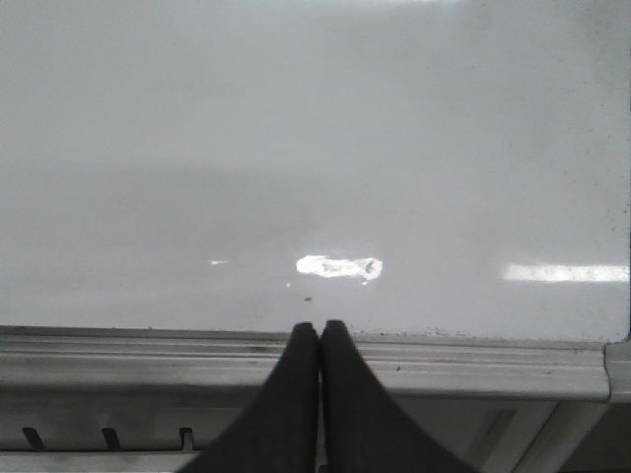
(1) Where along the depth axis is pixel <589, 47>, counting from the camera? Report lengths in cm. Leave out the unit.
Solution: 18.7
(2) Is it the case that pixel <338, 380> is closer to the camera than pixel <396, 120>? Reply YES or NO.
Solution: YES.
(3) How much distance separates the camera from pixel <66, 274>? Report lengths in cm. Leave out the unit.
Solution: 16.4
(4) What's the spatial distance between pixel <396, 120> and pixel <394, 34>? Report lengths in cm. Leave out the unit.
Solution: 3.2
